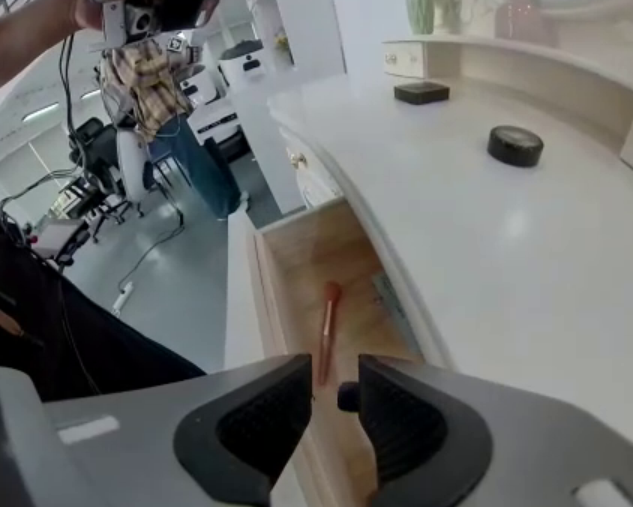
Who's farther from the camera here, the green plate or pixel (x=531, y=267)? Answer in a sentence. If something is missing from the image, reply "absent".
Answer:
absent
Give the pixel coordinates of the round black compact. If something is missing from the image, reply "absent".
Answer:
(x=516, y=147)
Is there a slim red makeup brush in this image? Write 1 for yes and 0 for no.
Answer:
1
